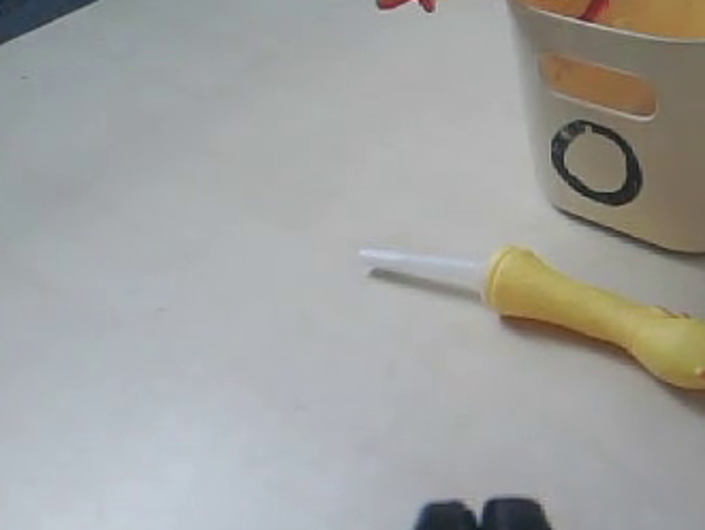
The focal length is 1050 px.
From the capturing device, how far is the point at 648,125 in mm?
552

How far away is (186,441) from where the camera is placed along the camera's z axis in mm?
563

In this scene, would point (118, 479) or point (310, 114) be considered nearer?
point (118, 479)

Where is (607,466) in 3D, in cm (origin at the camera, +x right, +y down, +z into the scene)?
(12.1, 9.6, 48.8)

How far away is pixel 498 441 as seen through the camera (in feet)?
1.69

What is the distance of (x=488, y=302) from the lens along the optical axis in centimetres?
60.0

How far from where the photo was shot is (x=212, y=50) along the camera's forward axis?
94.6 cm

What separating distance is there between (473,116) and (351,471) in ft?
1.12

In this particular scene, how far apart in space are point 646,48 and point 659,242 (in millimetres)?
131

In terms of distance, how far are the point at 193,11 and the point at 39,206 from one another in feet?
1.03

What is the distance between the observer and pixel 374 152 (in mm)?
759

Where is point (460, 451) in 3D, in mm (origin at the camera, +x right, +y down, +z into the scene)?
(53, 93, 517)

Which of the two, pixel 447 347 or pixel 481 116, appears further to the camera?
pixel 481 116

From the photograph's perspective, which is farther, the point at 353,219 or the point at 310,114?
the point at 310,114

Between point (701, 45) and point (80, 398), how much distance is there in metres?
0.38

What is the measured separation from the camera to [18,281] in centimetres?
71.5

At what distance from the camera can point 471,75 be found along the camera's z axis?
82.4cm

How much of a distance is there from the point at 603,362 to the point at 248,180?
319mm

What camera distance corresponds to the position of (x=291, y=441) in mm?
547

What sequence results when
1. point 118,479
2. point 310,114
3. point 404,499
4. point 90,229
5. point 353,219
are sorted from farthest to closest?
point 310,114 → point 90,229 → point 353,219 → point 118,479 → point 404,499

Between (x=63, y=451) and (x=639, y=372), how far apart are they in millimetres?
306

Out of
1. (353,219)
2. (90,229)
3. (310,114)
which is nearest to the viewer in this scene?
(353,219)

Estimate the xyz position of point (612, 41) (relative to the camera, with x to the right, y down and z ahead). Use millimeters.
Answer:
(133, -115, 534)
